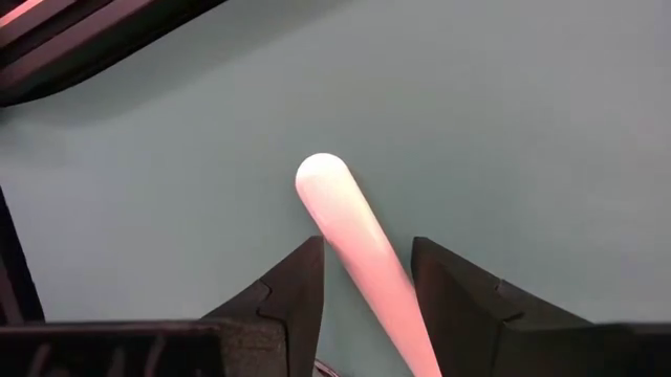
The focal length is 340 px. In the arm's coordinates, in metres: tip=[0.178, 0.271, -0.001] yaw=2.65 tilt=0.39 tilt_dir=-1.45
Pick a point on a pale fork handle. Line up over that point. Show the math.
Pale fork handle: pixel (351, 236)
Going straight down, the gripper lands at: (369, 250)
Gap right in the picture ≈ -0.006 m
Gap up in the picture ≈ 0.006 m
Picture right, in the arm's axes = (cos(yaw), sin(yaw)) = (cos(2.65), sin(2.65)) = (-0.882, 0.472)
Picture up, in the arm's axes = (-sin(yaw), cos(yaw)) = (-0.472, -0.882)
Move = gap right * picture right + gap up * picture up = -0.006 * (-0.882, 0.472) + 0.006 * (-0.472, -0.882) = (0.002, -0.008) m
New position = tip + move = (0.178, 0.271) + (0.002, -0.008) = (0.180, 0.263) m
Distance to move = sqrt(0.002^2 + (-0.008)^2) = 0.008 m
Lined up before the move (within 0.02 m)? 0.008 < 0.02, so yes
